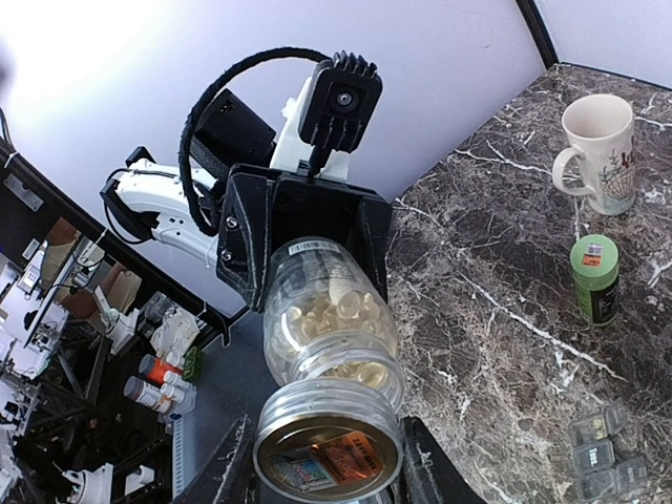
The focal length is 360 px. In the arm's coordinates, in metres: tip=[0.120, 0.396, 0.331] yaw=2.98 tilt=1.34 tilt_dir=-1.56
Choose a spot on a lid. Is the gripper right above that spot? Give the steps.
Lid: at (328, 446)
Spot straight below the gripper: (327, 435)
Error right in the image ≈ 0.008 m
Error up in the image ≈ -0.008 m
Image right, in the arm's axes = (cos(yaw), sin(yaw)) = (cos(2.98), sin(2.98)) = (-0.987, 0.161)
Image up, in the arm's axes = (-sin(yaw), cos(yaw)) = (-0.161, -0.987)
Move = error right × image right + error up × image up = 0.008 × (-0.987, 0.161) + (-0.008) × (-0.161, -0.987) = (-0.007, 0.009) m
Goal = tip + move = (0.120, 0.396) + (-0.007, 0.009) = (0.113, 0.405) m
Length of the move = √((-0.007)² + 0.009²) = 0.011 m
Lined up (within 0.02 m)? 0.011 < 0.02, so yes
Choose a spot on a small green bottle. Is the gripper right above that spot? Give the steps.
Small green bottle: at (593, 256)
Spot straight below the gripper: (327, 435)
Error right in the image ≈ 0.150 m
Error up in the image ≈ 0.164 m
Image right, in the arm's axes = (cos(yaw), sin(yaw)) = (cos(2.98), sin(2.98)) = (-0.987, 0.161)
Image up, in the arm's axes = (-sin(yaw), cos(yaw)) = (-0.161, -0.987)
Move = error right × image right + error up × image up = 0.150 × (-0.987, 0.161) + 0.164 × (-0.161, -0.987) = (-0.174, -0.138) m
Goal = tip + move = (0.120, 0.396) + (-0.174, -0.138) = (-0.054, 0.258) m
Length of the move = √((-0.174)² + (-0.138)²) = 0.222 m
Lined up (within 0.02 m)? 0.222 ≥ 0.02, so no
